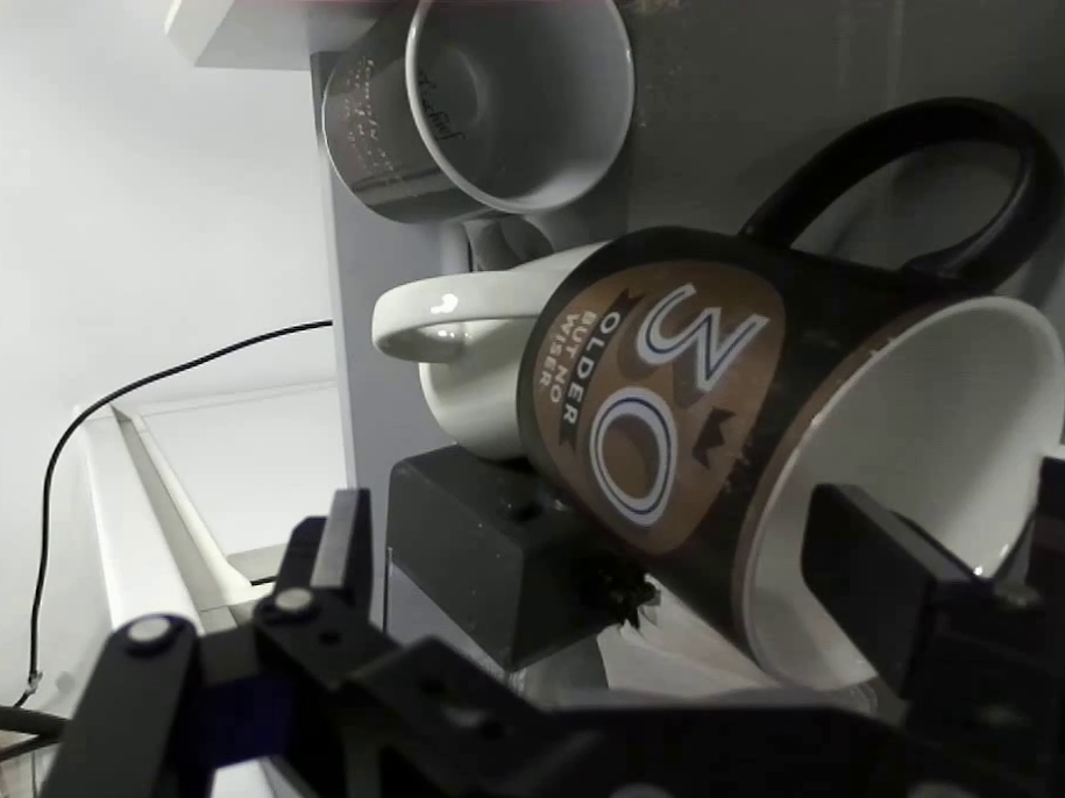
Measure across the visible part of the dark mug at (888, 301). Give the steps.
Real span ≈ 12.1 cm
Opposite edges: (646, 567), (1041, 135)
Span in the image = √((1041 - 646)² + (567 - 135)²) = 585 px
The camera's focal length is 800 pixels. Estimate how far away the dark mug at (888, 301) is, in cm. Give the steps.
Depth = focal length × real span / span in the image = 800 × 12.1 / 585 = 16.5 cm
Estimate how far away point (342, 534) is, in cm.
14.1
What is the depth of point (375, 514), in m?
0.439
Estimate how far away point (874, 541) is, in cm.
13.2
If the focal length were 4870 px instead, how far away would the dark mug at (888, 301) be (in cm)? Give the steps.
Depth = focal length × real span / span in the image = 4870 × 12.1 / 585 = 100.7 cm
